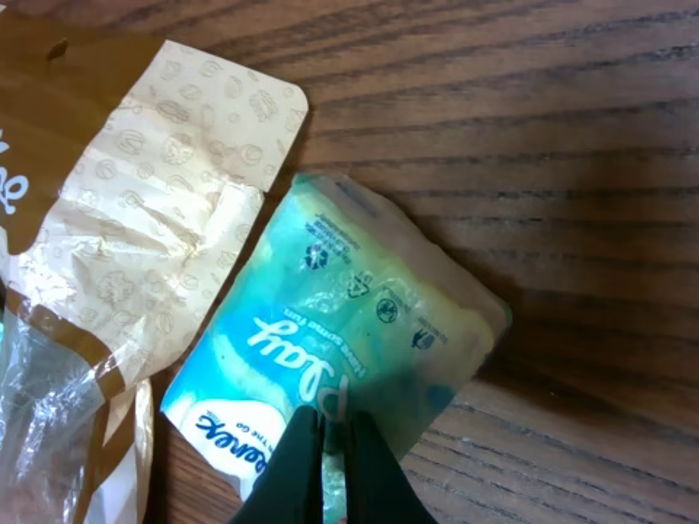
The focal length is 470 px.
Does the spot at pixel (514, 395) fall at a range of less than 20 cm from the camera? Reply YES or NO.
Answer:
YES
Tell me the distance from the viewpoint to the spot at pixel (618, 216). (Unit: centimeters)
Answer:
9
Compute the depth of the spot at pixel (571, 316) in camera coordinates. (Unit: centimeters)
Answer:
10
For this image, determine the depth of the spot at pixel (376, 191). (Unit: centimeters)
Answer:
11
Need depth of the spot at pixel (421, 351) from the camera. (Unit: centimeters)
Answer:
9
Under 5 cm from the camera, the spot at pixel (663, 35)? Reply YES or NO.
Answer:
NO
